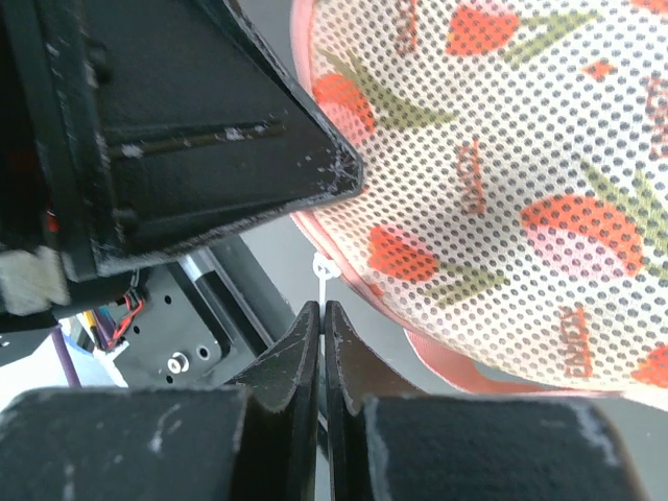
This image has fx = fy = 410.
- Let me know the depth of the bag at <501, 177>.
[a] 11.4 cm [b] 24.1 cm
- [a] 11.4 cm
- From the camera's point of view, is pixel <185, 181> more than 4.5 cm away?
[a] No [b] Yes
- [b] Yes
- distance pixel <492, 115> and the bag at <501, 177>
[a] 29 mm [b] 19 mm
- [b] 19 mm
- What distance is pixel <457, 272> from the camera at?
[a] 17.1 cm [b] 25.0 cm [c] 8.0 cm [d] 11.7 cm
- [d] 11.7 cm
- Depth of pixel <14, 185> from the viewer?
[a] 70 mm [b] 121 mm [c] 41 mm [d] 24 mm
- [a] 70 mm
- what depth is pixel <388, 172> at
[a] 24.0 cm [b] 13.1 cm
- [b] 13.1 cm
